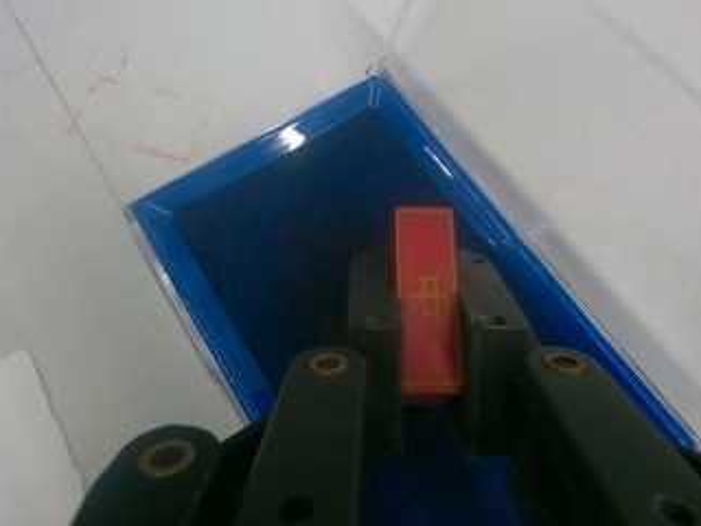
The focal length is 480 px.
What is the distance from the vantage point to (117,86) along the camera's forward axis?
0.164 meters

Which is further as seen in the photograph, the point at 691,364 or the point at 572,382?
the point at 691,364

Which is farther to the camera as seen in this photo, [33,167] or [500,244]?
[33,167]

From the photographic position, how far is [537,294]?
11.8 centimetres

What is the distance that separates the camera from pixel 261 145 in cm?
13.5

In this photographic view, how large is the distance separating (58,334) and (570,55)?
18.7 cm

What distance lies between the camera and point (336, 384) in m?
0.067

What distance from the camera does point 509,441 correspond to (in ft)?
0.250

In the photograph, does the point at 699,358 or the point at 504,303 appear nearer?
the point at 504,303

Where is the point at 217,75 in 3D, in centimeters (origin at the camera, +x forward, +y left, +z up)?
(16.5, 4.5, 6.4)

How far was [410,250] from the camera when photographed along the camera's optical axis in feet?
0.299

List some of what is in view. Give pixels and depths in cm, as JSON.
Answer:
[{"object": "red card", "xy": [428, 296], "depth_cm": 8.8}, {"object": "blue tray", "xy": [228, 231], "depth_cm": 12.7}]

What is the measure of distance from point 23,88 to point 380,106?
0.398ft

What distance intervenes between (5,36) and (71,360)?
0.399ft

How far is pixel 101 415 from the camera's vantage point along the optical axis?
12.7cm

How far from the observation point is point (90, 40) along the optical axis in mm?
171

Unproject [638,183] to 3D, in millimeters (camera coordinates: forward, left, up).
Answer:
(147, -92, 26)

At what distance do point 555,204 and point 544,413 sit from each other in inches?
3.91
